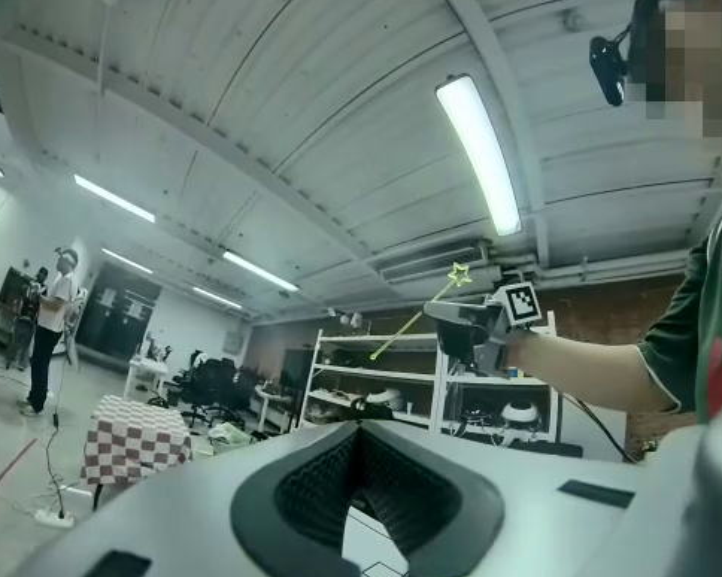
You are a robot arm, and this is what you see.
Operator: Give the depth of pixel (434,115) relative to the camera.
Robot: 1.35 meters
Operator: If I'm looking through this camera, how far away is pixel (306,114)?
Robot: 1.47 meters
Operator: Depth of pixel (278,240) from the viewer?
Robot: 3.07 meters
Operator: Could you tell me how far apart pixel (306,114) and pixel (278,240) really are?
Robot: 1.88 meters
Operator: Please estimate how far pixel (525,161) lies from pixel (434,351).
Robot: 2.32 meters
Operator: What's the range from the camera to pixel (527,194)?
Robot: 1.65 meters
Operator: Which one is closer up, pixel (469,225) or pixel (525,161)?
Robot: pixel (525,161)
Operator: I want to know how far pixel (434,351) is from the camera.
Robot: 2.83 meters
